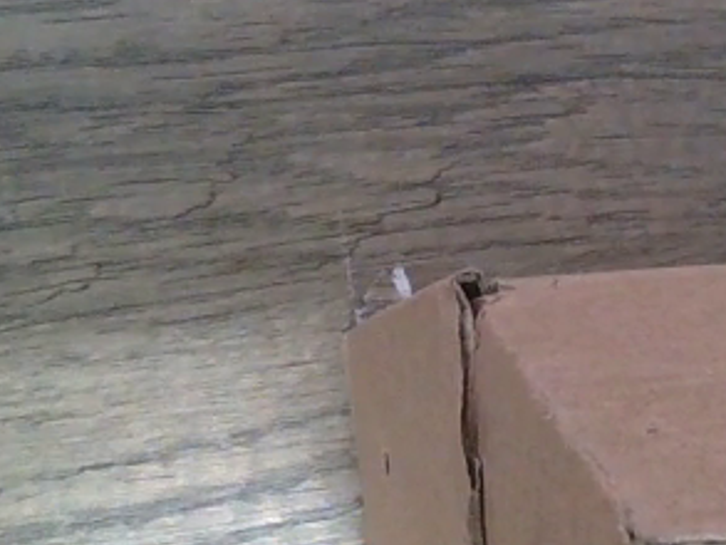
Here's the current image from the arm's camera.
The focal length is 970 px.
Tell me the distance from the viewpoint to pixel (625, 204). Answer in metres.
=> 0.211 m.
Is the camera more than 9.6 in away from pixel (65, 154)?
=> Nope.
